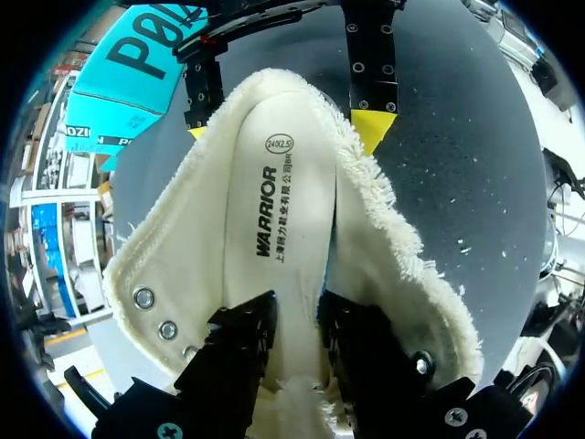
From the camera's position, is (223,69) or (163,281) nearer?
(163,281)

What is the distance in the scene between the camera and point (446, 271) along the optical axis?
9.2 cm

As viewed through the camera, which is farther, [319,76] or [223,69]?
[223,69]

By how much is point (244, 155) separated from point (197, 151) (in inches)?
1.19

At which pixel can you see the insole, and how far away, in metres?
[284,201], 0.104 metres

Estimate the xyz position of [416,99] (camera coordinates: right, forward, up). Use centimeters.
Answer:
(7.8, 8.9, 8.2)

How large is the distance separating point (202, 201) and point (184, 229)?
0.019m

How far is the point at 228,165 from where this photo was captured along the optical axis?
0.106m

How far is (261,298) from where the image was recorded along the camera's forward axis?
0.096 meters

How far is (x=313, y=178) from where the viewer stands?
0.318 ft

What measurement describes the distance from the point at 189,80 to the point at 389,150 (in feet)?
0.426

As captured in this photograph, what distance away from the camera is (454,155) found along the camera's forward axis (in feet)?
0.278

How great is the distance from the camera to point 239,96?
85 millimetres

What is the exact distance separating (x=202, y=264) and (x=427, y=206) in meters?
0.133

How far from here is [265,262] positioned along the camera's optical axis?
0.357ft

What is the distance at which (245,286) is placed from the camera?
4.38 inches

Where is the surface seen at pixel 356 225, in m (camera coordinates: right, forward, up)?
(0.027, 0.084, 0.000)

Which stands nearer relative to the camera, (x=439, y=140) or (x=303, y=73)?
(x=439, y=140)
